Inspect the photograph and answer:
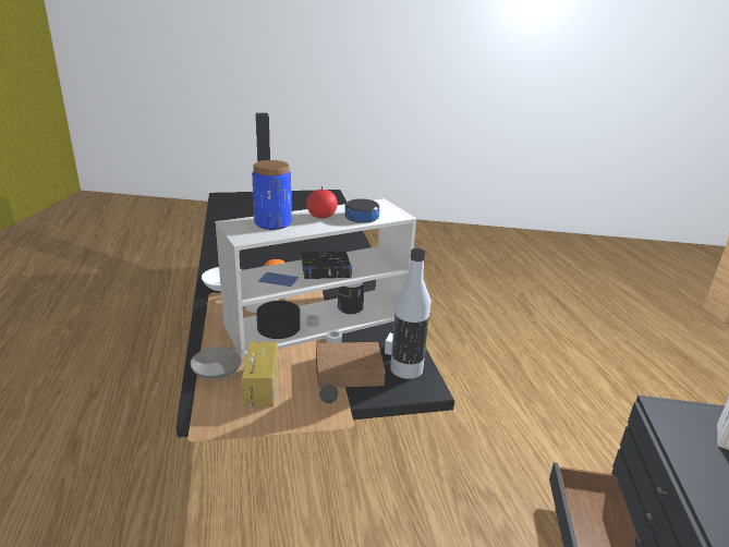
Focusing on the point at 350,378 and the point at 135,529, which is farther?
the point at 135,529

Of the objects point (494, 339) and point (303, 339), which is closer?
point (303, 339)

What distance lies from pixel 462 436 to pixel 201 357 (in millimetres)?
1187

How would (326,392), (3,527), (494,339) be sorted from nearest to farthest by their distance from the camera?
(326,392) < (3,527) < (494,339)

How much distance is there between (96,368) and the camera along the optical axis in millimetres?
2322

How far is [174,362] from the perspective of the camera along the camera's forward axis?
2392 mm

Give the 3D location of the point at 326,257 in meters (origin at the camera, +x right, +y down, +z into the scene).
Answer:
(-0.098, -0.040, 1.392)

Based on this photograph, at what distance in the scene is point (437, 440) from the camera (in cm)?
204.3

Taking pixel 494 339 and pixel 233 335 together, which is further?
pixel 494 339

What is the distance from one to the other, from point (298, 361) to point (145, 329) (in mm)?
1610

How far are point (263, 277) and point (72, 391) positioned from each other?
1.346 metres

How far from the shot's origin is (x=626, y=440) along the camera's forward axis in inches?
64.23

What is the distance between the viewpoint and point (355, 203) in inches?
52.59

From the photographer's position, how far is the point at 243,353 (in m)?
1.280

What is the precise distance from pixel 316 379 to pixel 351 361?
0.089 metres

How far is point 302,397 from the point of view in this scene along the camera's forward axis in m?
1.168

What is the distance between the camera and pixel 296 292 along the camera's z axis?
1281 millimetres

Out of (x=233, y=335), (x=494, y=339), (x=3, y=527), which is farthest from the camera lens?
(x=494, y=339)

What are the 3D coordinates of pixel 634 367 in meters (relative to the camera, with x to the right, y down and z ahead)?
(1.231, 0.430, 2.531)

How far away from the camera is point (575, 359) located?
2.571 metres

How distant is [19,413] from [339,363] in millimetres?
1559

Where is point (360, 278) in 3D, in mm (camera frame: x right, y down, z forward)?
(-12, 12, 1358)

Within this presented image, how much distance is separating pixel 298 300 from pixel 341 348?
0.326 meters
